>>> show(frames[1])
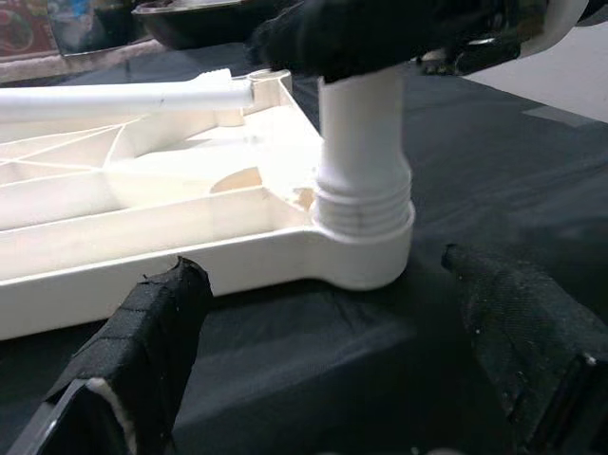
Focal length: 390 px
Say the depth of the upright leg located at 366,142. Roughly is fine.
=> About 16 centimetres
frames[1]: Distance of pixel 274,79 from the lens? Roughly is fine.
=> About 38 centimetres
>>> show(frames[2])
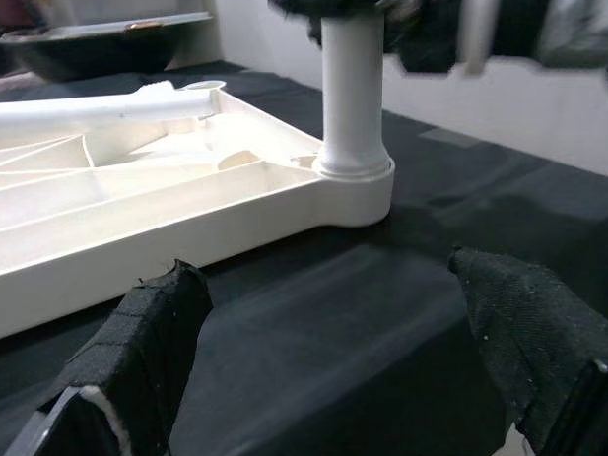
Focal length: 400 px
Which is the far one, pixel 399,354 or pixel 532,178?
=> Pixel 532,178
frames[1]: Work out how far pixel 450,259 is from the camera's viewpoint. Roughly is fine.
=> About 11 centimetres
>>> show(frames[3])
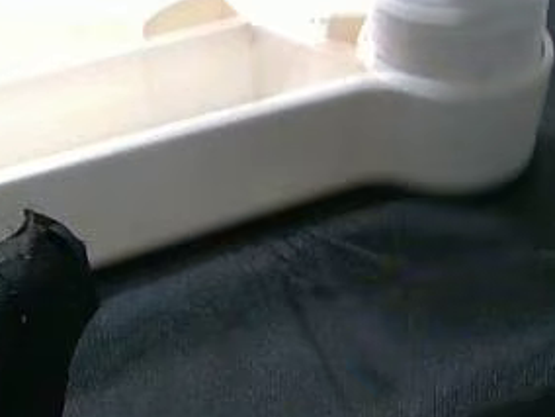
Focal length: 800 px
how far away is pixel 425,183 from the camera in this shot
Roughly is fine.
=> About 22 centimetres
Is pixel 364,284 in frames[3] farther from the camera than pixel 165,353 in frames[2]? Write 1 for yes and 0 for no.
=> 1
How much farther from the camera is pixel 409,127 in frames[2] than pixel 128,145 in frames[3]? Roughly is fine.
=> 29 centimetres
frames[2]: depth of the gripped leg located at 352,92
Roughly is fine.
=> About 24 centimetres
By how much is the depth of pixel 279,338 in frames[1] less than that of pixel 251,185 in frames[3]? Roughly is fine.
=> 3 centimetres
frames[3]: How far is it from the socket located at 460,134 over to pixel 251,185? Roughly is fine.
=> About 6 centimetres
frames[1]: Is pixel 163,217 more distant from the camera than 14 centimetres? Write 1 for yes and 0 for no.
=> 1
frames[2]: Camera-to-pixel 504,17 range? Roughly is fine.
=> About 20 centimetres
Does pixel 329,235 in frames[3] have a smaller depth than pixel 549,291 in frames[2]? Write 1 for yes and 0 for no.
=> 0
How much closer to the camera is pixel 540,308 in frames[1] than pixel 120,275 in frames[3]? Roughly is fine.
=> 13 centimetres
